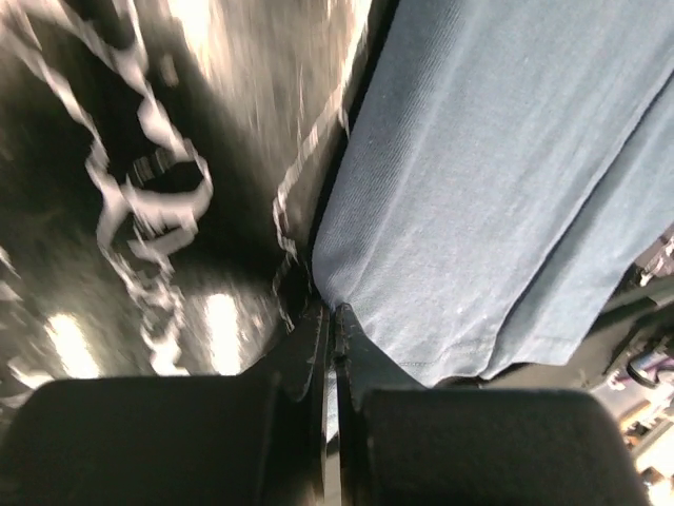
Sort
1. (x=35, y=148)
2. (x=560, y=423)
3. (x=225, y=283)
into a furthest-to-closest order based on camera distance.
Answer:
(x=225, y=283)
(x=35, y=148)
(x=560, y=423)

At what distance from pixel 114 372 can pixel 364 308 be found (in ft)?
0.287

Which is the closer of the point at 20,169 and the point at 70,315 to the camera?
the point at 20,169

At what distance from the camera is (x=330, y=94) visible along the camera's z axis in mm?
106

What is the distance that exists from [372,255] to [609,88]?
0.375 feet

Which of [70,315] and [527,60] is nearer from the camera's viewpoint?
[70,315]

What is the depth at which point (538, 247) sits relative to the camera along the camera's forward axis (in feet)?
0.647

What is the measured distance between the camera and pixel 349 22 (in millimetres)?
98

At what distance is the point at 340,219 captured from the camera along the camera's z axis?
0.127 metres

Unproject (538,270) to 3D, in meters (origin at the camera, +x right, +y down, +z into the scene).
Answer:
(0.104, 0.007, 0.213)

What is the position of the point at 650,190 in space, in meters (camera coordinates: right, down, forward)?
(0.168, -0.036, 0.219)

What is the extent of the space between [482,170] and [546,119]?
1.20 inches

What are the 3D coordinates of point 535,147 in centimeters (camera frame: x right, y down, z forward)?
(7.5, -4.2, 15.6)

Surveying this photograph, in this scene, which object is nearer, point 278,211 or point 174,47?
point 174,47

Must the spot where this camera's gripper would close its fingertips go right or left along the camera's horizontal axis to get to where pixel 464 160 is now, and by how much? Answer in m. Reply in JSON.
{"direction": "right", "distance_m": 0.046}

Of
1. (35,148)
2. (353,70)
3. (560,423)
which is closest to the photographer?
(560,423)

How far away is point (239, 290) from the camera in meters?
0.130

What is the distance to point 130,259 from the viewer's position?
4.18 inches

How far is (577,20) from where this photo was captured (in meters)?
0.129

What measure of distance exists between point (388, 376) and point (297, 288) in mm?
67

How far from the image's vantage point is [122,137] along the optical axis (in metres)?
0.089

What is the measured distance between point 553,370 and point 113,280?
1.089ft

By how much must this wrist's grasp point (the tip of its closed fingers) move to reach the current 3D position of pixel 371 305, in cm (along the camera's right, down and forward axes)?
(1.5, -0.1, 1.1)

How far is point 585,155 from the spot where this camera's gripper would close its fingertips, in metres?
0.127

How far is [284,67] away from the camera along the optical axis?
0.318 feet

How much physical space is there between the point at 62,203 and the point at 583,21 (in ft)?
0.523

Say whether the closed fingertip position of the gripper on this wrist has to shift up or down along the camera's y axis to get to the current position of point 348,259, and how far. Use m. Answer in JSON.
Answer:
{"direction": "up", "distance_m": 0.018}
